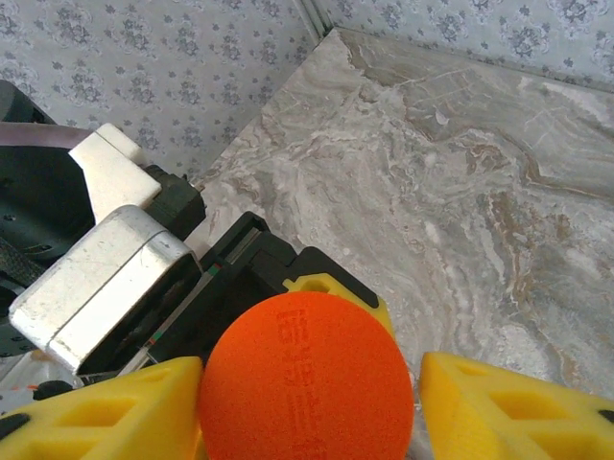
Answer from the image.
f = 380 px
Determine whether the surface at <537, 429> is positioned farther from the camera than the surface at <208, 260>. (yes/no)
No
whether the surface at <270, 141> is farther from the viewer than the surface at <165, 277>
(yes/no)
Yes
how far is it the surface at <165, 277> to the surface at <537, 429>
8.7cm
